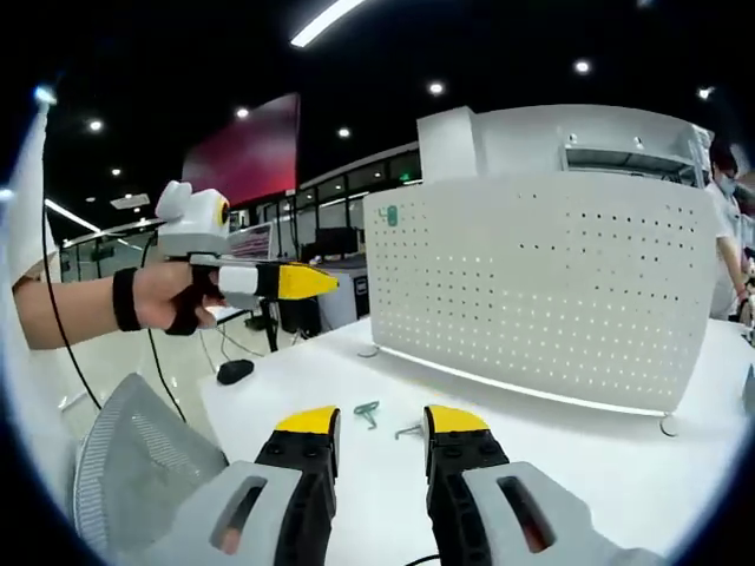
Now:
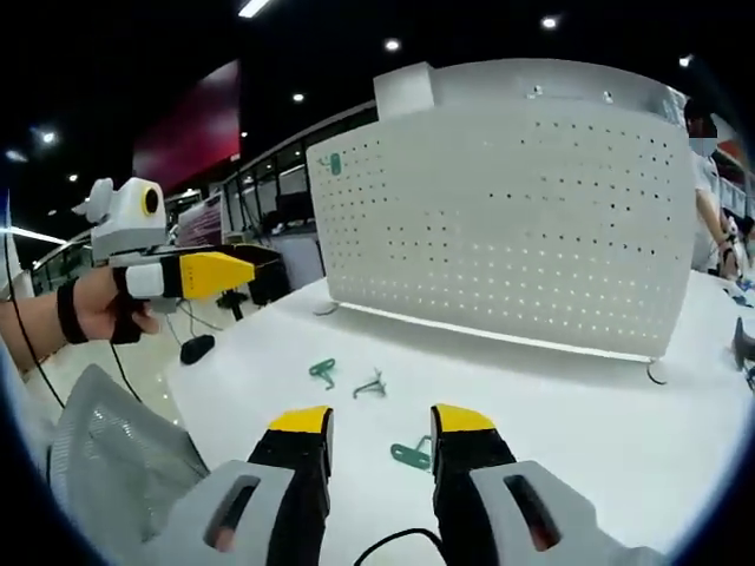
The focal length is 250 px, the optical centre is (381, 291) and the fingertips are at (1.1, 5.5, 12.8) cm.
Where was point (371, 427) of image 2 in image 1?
[410, 466]
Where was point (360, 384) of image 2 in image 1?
[402, 427]
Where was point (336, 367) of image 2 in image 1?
[379, 409]
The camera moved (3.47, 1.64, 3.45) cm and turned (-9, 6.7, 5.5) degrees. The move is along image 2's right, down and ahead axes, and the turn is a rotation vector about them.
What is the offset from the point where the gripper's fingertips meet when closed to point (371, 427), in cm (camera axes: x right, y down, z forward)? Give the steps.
In image 1: (410, 466)
Lens distortion: too large to triangulate
Estimated depth ≈ 25.9 cm
Right of the camera ≈ -1.2 cm
Down from the camera ≈ 15.8 cm
From the fingertips = (right, down, depth) − fingertips = (-1.2, 15.8, 25.9) − (1.1, 5.5, 12.8) = (-2.3, 10.3, 13.1) cm
If I closed now, would that point be between the fingertips? no
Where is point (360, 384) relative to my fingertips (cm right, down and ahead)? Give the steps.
In image 1: (402, 427)
Lens distortion: too large to triangulate
Estimated depth ≈ 33.1 cm
Right of the camera ≈ -2.9 cm
Down from the camera ≈ 13.1 cm
From the fingertips = (right, down, depth) − fingertips = (-2.9, 13.1, 33.1) − (1.1, 5.5, 12.8) = (-4.0, 7.6, 20.3) cm
If I closed now, would that point be between the fingertips? no
